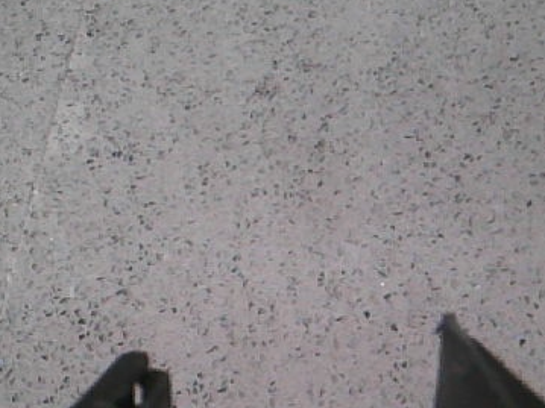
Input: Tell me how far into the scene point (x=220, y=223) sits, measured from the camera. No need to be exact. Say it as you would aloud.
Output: two hundred seventy-five millimetres
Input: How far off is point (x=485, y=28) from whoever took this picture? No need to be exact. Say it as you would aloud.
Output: three hundred fourteen millimetres
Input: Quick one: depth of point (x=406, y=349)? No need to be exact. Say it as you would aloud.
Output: two hundred forty-seven millimetres
